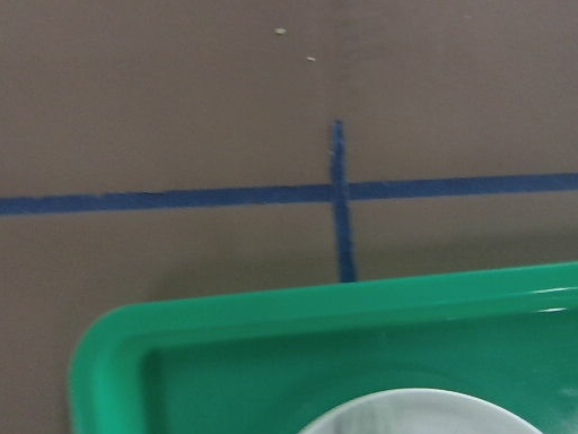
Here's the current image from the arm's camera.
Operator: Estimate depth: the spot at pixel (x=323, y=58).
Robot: Maybe 0.296m.
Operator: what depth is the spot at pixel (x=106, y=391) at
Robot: I'd say 0.257m.
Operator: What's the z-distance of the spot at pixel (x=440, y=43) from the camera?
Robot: The depth is 0.295m.
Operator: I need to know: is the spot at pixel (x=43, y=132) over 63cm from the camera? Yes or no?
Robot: no
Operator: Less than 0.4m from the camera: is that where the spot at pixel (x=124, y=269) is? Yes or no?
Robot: yes
